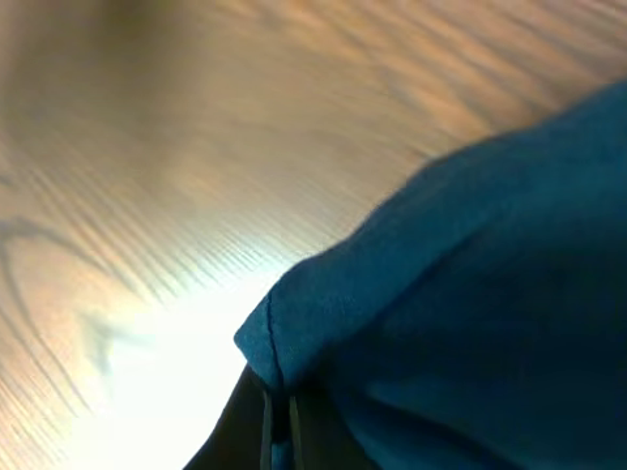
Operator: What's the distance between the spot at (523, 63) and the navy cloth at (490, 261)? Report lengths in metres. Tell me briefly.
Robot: About 0.097 m apart.
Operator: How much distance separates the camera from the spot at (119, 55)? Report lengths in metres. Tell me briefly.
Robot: That's 0.266 m.
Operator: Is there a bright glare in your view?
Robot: Yes, there is.
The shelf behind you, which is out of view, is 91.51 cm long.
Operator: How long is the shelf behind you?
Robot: 91.51 cm
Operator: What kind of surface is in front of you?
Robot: A brown wood-grain surface.
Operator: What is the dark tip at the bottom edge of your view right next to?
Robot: The dark blue fabric.
